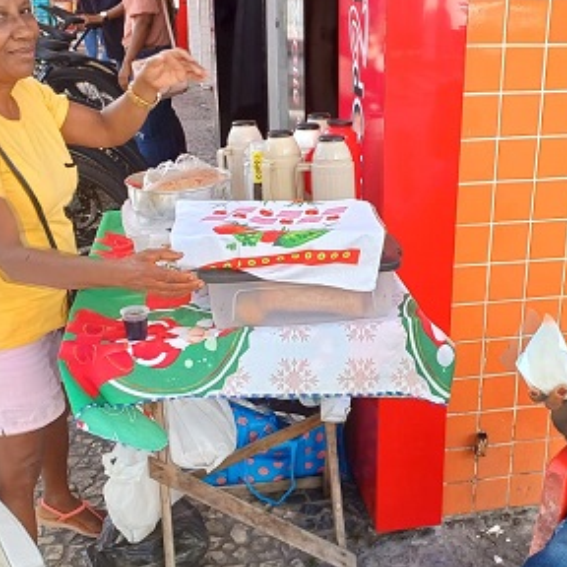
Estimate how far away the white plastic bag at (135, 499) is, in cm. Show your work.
Opposite edges: (126, 447), (133, 543)
True span ~ 25.3 cm
Span in pixels = sqrt((133 - 126)**2 + (543 - 447)**2) = 96 px
Focal length ~ 850 px
Depth = focal length * true span / span in pixels = 850 * 25.3 / 96 = 224.0 cm
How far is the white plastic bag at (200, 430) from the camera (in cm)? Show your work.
Opposite edges: (206, 397), (206, 472)
True span ~ 19.2 cm
Span in pixels = 472 - 397 = 75 px
Depth = focal length * true span / span in pixels = 850 * 19.2 / 75 = 217.6 cm
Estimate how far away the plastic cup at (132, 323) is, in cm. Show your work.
Opposite edges: (134, 305), (134, 341)
True span ~ 7.8 cm
Span in pixels = 341 - 305 = 36 px
Depth = focal length * true span / span in pixels = 850 * 7.8 / 36 = 184.2 cm
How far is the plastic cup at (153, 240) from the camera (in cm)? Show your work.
Opposite edges: (134, 242), (169, 238)
True span ~ 8.9 cm
Span in pixels = sqrt((169 - 134)**2 + (242 - 238)**2) = 35 px
Depth = focal length * true span / span in pixels = 850 * 8.9 / 35 = 216.1 cm
